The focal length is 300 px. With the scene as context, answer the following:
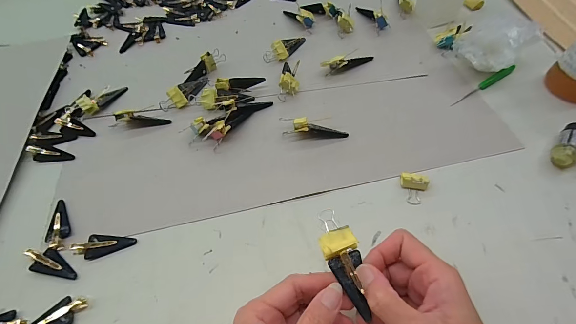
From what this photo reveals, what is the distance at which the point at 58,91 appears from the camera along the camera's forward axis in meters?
0.461

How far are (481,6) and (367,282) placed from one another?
1.732ft

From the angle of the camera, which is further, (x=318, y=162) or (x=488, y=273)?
(x=318, y=162)

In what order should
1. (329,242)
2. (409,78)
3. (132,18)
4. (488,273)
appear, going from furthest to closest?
(132,18) → (409,78) → (488,273) → (329,242)

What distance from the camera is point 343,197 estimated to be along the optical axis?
1.083 feet

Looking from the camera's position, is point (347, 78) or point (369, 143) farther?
point (347, 78)

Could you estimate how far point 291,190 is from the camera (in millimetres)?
344

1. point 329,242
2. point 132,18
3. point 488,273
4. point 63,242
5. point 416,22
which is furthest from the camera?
point 132,18

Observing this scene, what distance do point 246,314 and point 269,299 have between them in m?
0.019

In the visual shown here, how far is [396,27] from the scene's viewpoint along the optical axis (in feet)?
1.631

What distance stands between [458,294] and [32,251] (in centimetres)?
39.4

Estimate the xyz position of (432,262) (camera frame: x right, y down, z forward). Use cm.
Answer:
(10.4, 7.2, 21.7)

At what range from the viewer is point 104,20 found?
558mm

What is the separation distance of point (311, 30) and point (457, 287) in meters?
0.439

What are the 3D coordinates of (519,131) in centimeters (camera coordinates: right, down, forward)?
(28.3, -3.8, 36.9)

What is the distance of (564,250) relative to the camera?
11.20 inches

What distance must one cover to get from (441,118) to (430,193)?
11.8 cm

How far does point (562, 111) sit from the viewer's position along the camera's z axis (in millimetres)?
385

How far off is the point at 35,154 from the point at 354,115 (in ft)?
1.376

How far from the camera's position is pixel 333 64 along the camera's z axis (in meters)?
0.435

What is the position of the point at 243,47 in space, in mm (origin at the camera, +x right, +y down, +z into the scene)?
(-72, -189, 495)

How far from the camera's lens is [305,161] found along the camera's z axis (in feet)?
1.195

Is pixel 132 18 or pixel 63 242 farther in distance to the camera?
pixel 132 18
